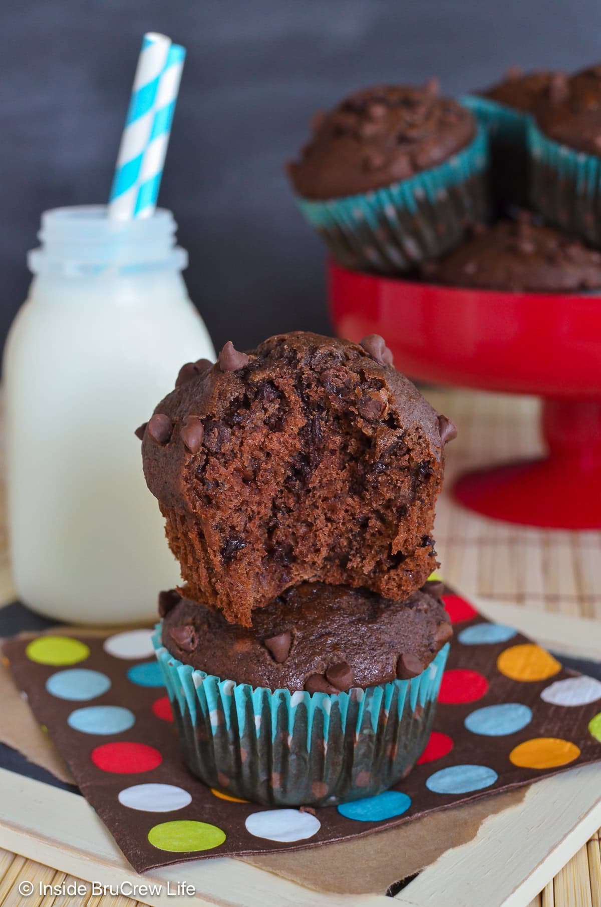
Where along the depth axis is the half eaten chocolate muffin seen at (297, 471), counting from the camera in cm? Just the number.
35.6
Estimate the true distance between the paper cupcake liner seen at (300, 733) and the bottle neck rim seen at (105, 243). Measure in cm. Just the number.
15.7
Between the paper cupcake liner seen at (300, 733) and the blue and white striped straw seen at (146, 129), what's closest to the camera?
paper cupcake liner
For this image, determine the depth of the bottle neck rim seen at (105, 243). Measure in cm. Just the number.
43.7
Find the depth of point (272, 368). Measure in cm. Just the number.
34.8
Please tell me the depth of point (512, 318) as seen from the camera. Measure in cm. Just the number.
51.4
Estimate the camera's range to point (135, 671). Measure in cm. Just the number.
42.5
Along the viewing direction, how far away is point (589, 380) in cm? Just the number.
52.1
